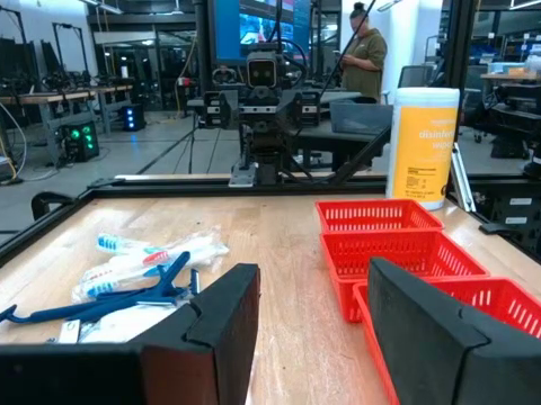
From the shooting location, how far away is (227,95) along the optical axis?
0.552 meters

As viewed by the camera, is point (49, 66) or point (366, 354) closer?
point (366, 354)

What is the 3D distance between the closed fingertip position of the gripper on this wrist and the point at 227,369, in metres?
0.049

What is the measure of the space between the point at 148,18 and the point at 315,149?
14.775 ft

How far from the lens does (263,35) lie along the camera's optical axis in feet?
4.038

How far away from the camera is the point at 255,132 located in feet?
2.302

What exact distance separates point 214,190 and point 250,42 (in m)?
0.686

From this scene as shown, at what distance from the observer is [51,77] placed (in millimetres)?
4003

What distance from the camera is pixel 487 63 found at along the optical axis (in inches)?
175.08

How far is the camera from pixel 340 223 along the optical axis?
1.804 ft

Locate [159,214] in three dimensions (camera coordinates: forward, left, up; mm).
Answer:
(657, 198, -21)

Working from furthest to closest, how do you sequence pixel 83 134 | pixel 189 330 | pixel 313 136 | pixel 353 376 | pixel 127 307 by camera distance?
1. pixel 83 134
2. pixel 313 136
3. pixel 127 307
4. pixel 353 376
5. pixel 189 330

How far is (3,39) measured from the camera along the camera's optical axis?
141.20 inches

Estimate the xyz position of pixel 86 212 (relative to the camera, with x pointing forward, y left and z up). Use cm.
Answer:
(67.6, 33.9, -1.8)

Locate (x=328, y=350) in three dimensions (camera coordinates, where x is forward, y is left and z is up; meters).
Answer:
(0.333, -0.054, -0.136)

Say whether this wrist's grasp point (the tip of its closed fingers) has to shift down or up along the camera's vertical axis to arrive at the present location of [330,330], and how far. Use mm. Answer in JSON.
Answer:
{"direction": "down", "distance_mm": 107}

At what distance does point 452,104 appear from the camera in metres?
0.586

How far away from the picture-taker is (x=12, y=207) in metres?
2.912

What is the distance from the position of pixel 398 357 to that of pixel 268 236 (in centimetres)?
48.0

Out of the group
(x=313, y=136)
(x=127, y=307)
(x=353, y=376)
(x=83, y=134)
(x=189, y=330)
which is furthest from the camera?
(x=83, y=134)

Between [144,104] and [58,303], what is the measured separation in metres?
4.956

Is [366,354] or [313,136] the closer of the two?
[366,354]

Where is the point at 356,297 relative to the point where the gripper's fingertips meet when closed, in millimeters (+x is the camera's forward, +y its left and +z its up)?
(224, -67, -67)

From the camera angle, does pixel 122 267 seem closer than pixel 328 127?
Yes

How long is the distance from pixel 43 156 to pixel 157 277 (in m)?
4.341

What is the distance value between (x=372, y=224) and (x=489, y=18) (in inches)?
204.79

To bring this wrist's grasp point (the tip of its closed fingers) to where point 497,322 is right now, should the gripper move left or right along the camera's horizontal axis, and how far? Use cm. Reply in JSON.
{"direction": "right", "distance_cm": 2.9}
